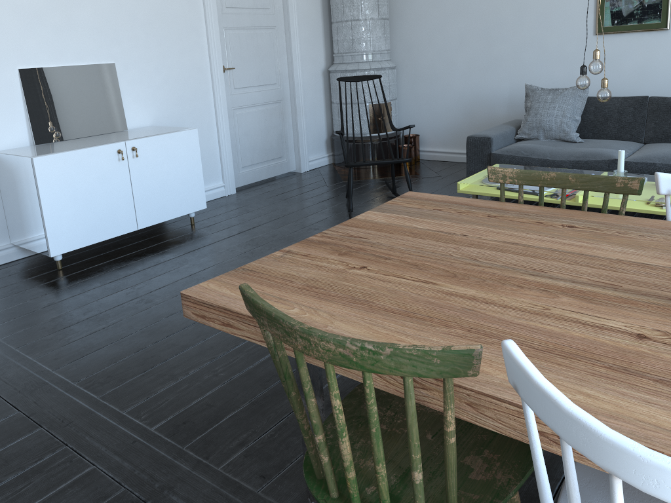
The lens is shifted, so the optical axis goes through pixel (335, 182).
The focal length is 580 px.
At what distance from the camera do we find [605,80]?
3.11m

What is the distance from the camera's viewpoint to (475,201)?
1896 millimetres

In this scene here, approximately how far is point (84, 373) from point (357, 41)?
14.1ft

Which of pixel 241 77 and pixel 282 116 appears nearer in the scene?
pixel 241 77

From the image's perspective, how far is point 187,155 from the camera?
421 cm

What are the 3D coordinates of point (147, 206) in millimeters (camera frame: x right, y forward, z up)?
(-1299, 3978, -165)

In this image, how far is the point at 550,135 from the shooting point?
472cm

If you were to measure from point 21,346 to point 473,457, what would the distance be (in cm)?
230

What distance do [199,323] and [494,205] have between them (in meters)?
1.59

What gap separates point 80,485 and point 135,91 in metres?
3.25

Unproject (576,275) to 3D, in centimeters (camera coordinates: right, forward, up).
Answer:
(53, 128, -21)

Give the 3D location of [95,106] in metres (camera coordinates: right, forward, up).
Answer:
(-1.73, 4.17, 0.55)

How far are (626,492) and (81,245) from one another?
11.0ft

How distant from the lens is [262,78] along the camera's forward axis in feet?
18.3

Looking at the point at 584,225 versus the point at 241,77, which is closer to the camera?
the point at 584,225

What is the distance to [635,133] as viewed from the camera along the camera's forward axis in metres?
4.58

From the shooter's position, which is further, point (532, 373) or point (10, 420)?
point (10, 420)

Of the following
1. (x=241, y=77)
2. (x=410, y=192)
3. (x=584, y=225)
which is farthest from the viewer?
(x=241, y=77)

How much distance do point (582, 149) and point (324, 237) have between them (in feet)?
10.9

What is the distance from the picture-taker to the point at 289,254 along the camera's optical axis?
1.53 m

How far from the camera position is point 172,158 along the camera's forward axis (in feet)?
13.5

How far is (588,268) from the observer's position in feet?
4.29

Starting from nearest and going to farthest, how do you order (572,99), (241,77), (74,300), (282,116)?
(74,300) → (572,99) → (241,77) → (282,116)
